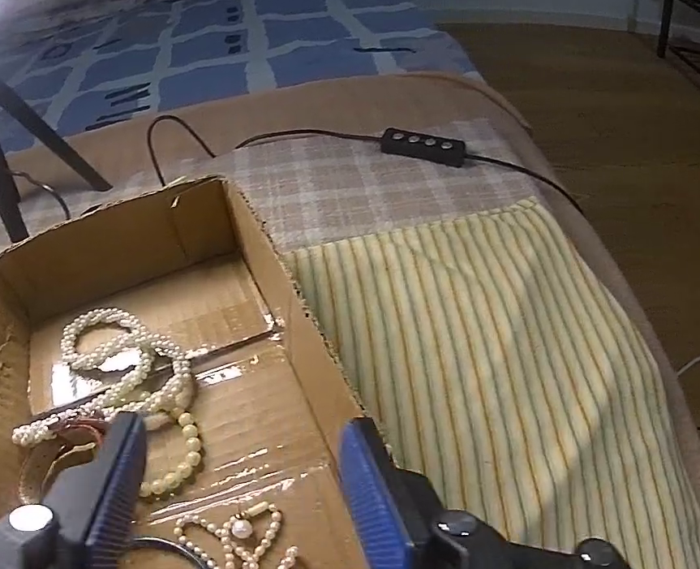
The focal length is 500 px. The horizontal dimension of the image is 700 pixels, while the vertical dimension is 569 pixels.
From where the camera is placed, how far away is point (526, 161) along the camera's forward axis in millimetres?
406

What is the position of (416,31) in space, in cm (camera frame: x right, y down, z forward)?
(11.1, -35.8, 65.0)

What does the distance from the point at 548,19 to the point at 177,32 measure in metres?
1.44

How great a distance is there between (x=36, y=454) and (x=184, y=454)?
3.19 inches

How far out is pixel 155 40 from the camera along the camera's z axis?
71.9 centimetres

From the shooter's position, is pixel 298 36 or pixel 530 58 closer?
pixel 298 36

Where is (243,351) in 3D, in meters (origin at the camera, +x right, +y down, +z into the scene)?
(-0.059, 0.037, 0.273)

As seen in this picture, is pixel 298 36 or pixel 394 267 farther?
pixel 298 36

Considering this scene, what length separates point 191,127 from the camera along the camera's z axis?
0.46 meters

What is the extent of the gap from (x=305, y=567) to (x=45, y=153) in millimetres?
489

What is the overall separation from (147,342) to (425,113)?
0.33 m

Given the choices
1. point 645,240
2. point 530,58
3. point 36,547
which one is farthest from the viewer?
point 530,58

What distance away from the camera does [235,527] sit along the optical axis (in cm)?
19.8

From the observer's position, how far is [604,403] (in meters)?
0.24

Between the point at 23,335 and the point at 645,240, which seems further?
the point at 645,240

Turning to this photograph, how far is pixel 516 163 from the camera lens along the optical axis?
1.266ft

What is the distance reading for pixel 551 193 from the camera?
1.208 feet

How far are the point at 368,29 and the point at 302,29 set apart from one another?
0.10 m

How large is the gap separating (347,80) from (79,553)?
0.52m

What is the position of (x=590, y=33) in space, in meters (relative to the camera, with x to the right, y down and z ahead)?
(0.938, -0.897, 1.527)

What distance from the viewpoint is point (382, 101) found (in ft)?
1.54

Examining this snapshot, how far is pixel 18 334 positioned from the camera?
265 millimetres

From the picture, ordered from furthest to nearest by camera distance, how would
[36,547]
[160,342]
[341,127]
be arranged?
[341,127] > [160,342] > [36,547]
